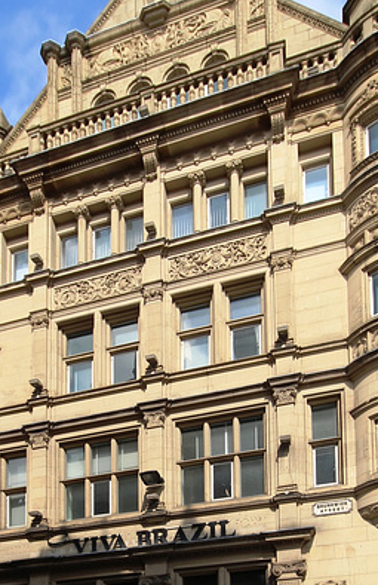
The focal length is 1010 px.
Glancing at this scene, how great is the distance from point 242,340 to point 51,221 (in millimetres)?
7595

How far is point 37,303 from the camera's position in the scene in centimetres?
2928

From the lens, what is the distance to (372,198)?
81.3 ft

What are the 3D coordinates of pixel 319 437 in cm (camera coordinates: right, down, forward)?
(316, 350, 2444)

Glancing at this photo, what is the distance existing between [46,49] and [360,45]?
11563mm

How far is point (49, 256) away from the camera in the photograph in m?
29.9

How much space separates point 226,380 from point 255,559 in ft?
15.0

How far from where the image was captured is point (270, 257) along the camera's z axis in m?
26.1

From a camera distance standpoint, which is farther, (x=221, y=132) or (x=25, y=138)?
(x=25, y=138)

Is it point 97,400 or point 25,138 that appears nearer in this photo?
point 97,400

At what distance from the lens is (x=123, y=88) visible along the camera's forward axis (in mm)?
31663

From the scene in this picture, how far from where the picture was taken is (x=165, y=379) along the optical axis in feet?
86.7

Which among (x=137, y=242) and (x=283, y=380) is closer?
(x=283, y=380)

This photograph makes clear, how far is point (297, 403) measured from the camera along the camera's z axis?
80.3 feet

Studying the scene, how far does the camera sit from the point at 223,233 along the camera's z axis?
88.5 ft

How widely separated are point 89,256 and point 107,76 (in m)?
6.26

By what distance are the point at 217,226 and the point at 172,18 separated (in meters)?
7.78

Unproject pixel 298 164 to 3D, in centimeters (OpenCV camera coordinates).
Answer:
(294, -343, 2729)

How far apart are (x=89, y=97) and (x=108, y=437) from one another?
11.3 m

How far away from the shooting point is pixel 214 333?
26524 mm

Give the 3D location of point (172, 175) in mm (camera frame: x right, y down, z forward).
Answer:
(-459, -3276, 28718)
